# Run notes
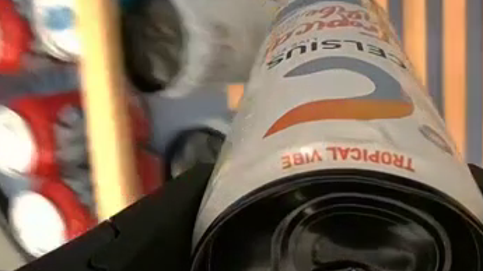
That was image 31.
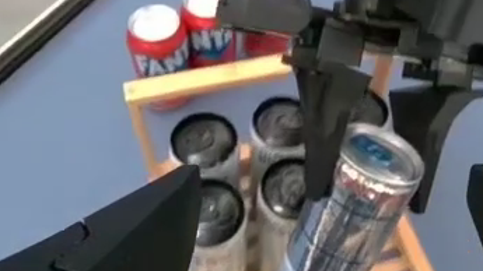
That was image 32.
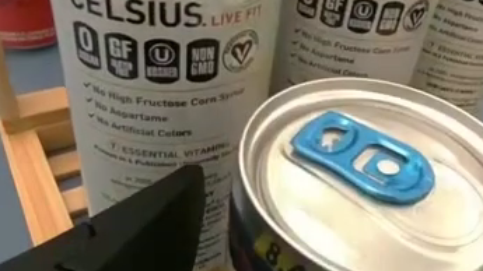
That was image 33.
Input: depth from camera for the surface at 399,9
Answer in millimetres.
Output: 135 mm.
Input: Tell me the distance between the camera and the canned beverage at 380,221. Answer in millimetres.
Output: 73 mm.
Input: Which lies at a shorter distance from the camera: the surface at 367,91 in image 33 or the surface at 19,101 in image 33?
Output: The surface at 367,91 in image 33.
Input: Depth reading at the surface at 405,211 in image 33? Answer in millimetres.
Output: 75 mm.
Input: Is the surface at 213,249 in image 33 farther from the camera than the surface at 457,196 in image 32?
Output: No.
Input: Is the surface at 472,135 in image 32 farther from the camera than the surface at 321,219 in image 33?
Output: Yes.
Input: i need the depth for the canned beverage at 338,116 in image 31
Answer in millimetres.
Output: 80 mm.
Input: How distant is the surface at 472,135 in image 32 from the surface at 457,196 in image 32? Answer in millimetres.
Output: 100 mm.
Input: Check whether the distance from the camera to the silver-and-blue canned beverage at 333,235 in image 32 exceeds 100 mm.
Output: Yes.
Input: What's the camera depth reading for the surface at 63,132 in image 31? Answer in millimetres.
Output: 358 mm.
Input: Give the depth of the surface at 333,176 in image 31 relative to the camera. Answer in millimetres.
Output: 69 mm.
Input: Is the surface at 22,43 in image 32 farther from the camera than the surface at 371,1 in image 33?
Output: Yes.
